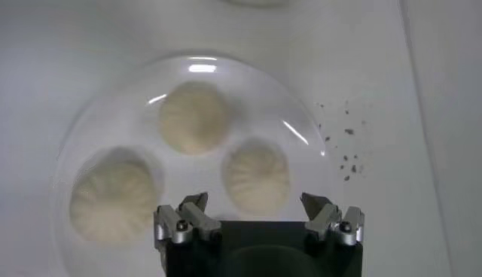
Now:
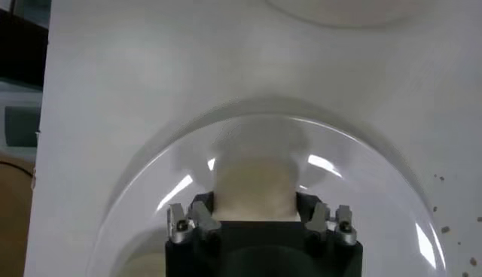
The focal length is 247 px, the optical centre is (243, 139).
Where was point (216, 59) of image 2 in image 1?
[154, 13]
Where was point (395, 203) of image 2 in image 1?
[292, 117]
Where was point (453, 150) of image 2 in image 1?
[328, 84]
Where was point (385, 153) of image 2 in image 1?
[285, 86]
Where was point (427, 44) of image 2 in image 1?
[307, 13]
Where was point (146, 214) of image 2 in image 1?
[97, 132]
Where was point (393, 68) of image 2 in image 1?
[286, 27]
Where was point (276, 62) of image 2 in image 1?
[202, 18]
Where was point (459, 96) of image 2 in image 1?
[329, 49]
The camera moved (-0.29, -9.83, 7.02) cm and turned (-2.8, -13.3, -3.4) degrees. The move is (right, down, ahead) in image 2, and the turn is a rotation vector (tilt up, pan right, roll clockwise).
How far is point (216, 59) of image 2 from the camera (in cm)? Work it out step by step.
In image 1: (154, 13)
Lens distortion: small
Corrected for the turn = (154, 13) rotated by (2.8, 13.3, 3.4) degrees = (221, 1)
Parallax in y = 1 - 59 = -58 px
Pixels from centre = 1 - 139 = -138 px
Depth = (focal length * move down - pixels from centre * move ahead) / parallax = (247 * (-9.83) - (-138) * 7.02) / (-58) = (-2428.01 - (-968.76)) / (-58) = -1459.25 / (-58) = 25.2 cm
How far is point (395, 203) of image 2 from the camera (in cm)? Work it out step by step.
In image 1: (292, 117)
Lens distortion: small
Corrected for the turn = (292, 117) rotated by (2.8, 13.3, 3.4) degrees = (358, 107)
Parallax in y = 107 - 203 = -96 px
Pixels from centre = 107 - 139 = -32 px
Depth = (focal length * move down - pixels from centre * move ahead) / parallax = (247 * (-9.83) - (-32) * 7.02) / (-96) = (-2428.01 - (-224.64)) / (-96) = -2203.37 / (-96) = 23.0 cm
